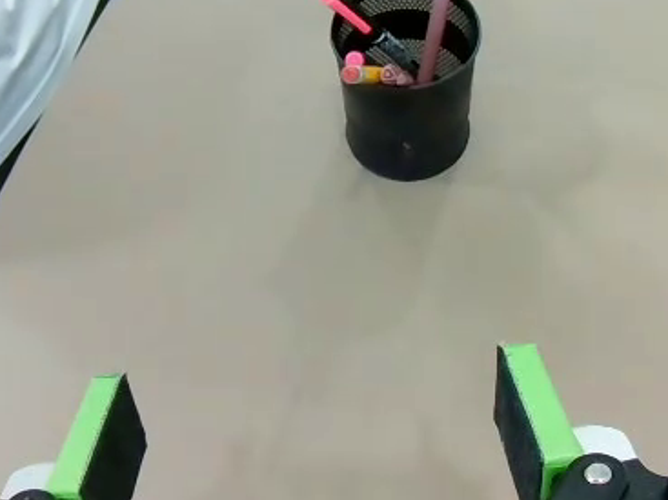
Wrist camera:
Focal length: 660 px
Depth reading at the spot at (283, 146)? 44.0 centimeters
Say the depth of the spot at (75, 359). 39.6 centimeters
Camera distance of the spot at (667, 337)? 36.0 centimeters
Which is closer to the camera if you compare the spot at (352, 80) and the spot at (310, 144)? The spot at (352, 80)
At what distance from the camera does the spot at (486, 68) appear? 44.7 centimeters
How far does the camera sit from the spot at (585, 395)? 35.5 centimeters
Tell me how far it is between the spot at (352, 80) and the spot at (283, 146). 11.6 centimeters
The spot at (75, 359) to the spot at (486, 68), how far? 34.1 centimeters
